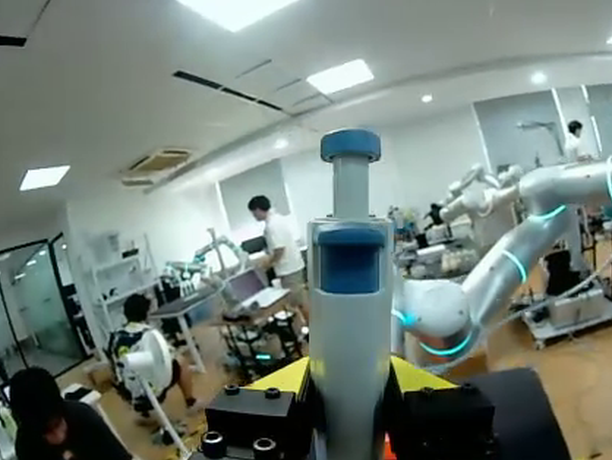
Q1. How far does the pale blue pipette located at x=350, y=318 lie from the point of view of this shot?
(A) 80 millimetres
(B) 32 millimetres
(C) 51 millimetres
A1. A

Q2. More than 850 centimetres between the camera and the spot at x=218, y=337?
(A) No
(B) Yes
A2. A

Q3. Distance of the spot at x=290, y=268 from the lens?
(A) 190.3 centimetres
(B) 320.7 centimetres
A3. B

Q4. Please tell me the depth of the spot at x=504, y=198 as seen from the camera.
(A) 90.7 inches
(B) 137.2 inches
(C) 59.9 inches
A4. C

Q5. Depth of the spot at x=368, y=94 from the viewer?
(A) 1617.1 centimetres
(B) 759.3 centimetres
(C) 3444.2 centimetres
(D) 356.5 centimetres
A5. D

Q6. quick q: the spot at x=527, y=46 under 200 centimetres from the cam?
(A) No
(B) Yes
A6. A

